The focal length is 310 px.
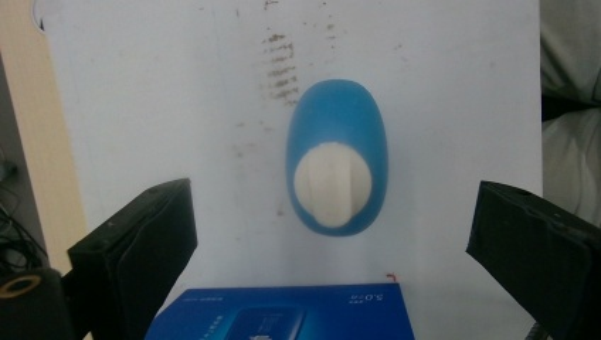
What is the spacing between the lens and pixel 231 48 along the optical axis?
12.49 inches

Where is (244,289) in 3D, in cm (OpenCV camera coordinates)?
(-6.3, 13.5, 34.6)

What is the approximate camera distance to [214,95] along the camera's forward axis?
32.7 centimetres

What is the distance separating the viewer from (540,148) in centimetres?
28.5

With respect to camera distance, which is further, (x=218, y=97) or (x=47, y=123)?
(x=47, y=123)

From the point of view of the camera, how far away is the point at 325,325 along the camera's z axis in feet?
0.88

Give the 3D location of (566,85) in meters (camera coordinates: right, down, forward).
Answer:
(0.352, -0.112, 0.405)

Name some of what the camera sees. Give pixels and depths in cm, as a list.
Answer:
- white cap (332,183): 12.4 cm

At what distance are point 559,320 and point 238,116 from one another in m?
0.30

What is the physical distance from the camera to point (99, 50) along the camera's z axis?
1.120 ft

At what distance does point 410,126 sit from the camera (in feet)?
0.98

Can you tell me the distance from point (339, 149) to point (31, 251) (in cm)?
159.1

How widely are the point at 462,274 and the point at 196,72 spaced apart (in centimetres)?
34.8

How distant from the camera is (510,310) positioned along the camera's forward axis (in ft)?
1.02

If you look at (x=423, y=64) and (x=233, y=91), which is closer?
(x=423, y=64)

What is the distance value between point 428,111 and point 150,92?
0.963ft

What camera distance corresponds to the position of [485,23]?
277 millimetres

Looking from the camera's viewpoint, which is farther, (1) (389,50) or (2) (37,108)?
(2) (37,108)
